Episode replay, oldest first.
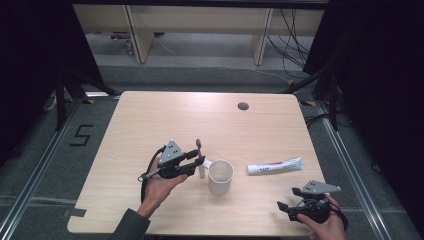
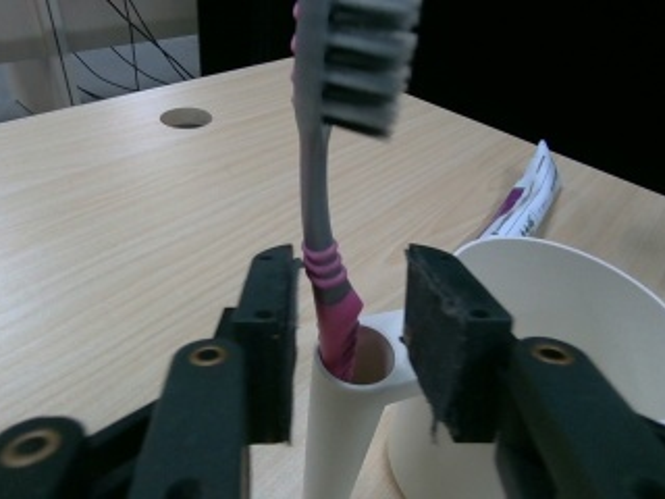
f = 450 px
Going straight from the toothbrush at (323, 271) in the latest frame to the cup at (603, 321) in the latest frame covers 13.1 cm.
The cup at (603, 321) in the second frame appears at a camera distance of 16.5 cm.
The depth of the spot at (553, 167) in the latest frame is 38.3 cm.
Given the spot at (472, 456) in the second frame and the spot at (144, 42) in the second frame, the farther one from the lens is the spot at (144, 42) in the second frame.
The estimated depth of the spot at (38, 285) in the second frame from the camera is 24.2 cm.
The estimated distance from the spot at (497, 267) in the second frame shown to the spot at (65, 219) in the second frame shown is 26.8 cm.
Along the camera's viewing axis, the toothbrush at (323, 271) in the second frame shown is 8.4 cm out.
